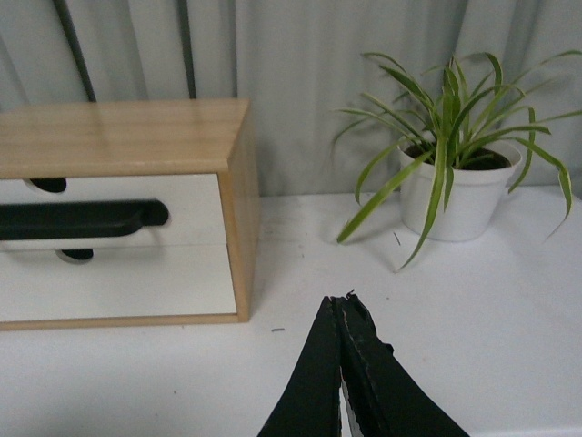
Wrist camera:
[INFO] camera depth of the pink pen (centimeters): Not in frame.
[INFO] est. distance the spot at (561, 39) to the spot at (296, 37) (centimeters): 39
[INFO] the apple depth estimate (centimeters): No apple in view.
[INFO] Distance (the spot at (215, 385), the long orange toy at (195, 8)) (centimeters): Not in frame.
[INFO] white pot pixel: (459, 200)
